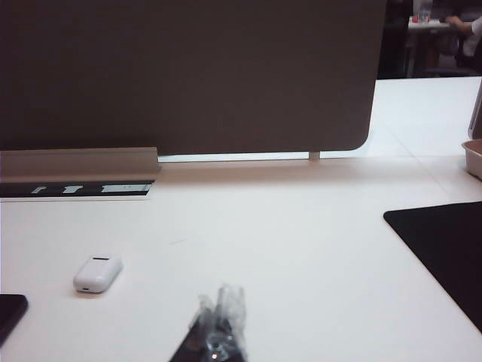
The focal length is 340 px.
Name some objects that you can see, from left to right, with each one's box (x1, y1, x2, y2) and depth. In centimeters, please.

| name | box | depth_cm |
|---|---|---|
| dark desk divider panel | [0, 0, 385, 155] | 63.5 |
| black smartphone | [0, 294, 28, 346] | 38.3 |
| black mouse pad | [384, 202, 482, 332] | 46.9 |

